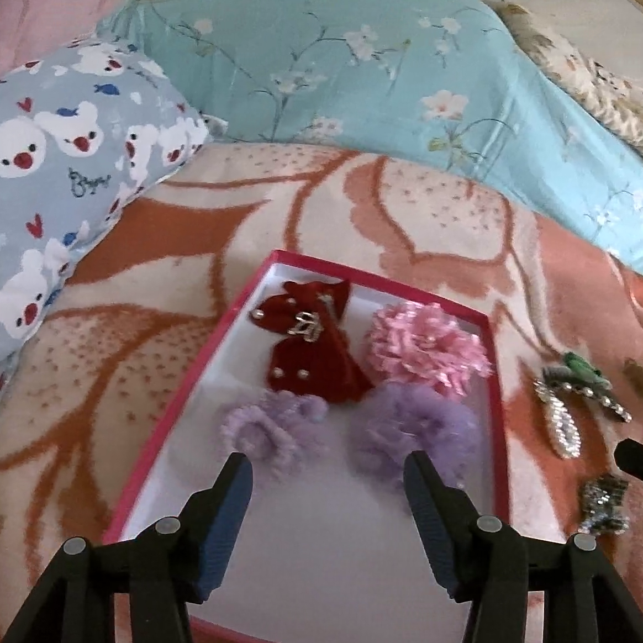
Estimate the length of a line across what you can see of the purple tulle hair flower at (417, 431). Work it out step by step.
Physical size ≈ 6.8 cm
Edge pixels: (389, 487), (437, 392)
Apparent size = √((437 − 389)² + (487 − 392)²) = 106 px
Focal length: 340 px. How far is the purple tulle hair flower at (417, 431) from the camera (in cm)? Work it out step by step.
Depth = focal length × physical size ÷ apparent size = 340 × 6.8 ÷ 106 = 21.8 cm
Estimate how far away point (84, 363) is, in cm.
21.5
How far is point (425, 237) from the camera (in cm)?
38.8
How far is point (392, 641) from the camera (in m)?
0.14
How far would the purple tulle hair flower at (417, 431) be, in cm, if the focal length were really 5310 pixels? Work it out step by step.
Depth = focal length × physical size ÷ apparent size = 5310 × 6.8 ÷ 106 = 340.6 cm
